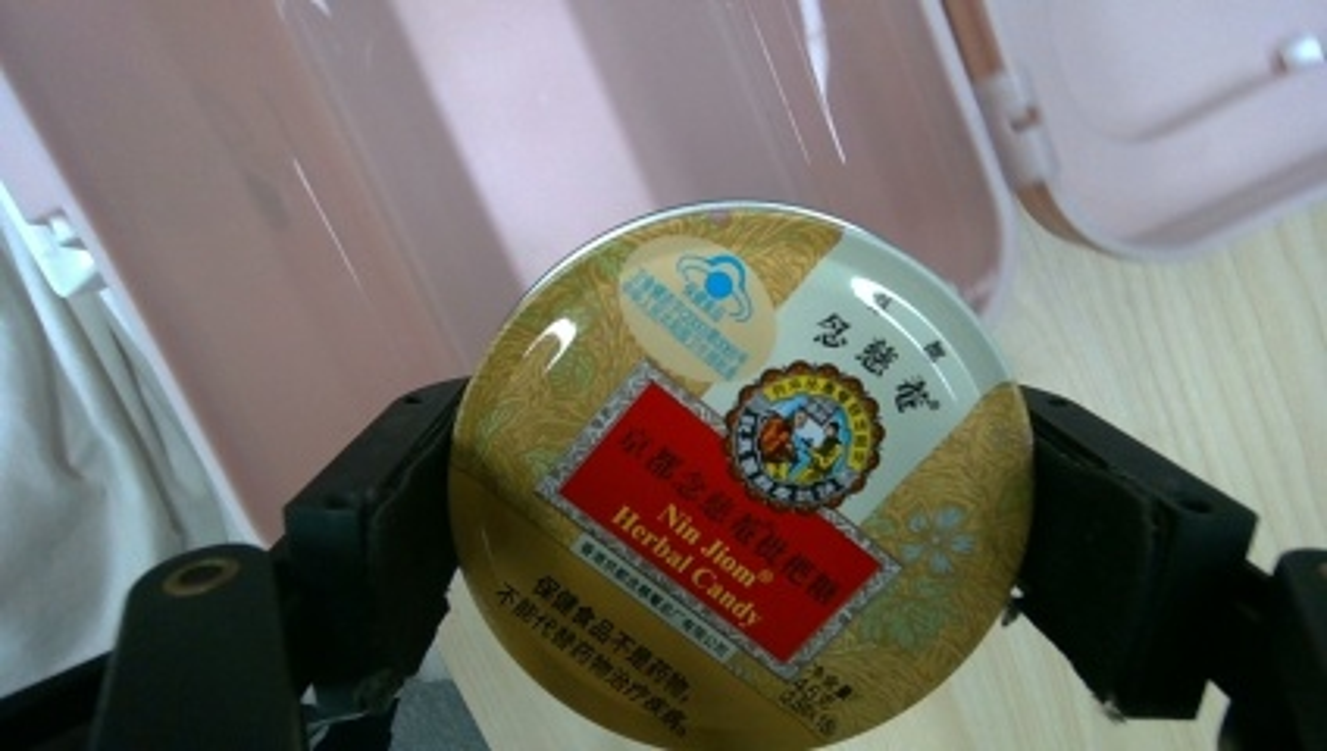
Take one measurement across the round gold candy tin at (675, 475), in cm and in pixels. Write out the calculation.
Actual span ≈ 6.1 cm
Endpoints: (452, 475), (1028, 475)
Span in pixels = 1028 − 452 = 576 px
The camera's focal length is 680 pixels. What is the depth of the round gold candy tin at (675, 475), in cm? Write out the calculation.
Depth = focal length × actual span ÷ span in pixels = 680 × 6.1 ÷ 576 = 7.2 cm
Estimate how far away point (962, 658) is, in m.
0.074
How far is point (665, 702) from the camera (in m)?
0.075
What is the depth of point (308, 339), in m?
0.254
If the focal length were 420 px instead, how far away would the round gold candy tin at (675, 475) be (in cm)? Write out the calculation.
Depth = focal length × actual span ÷ span in pixels = 420 × 6.1 ÷ 576 = 4.4 cm
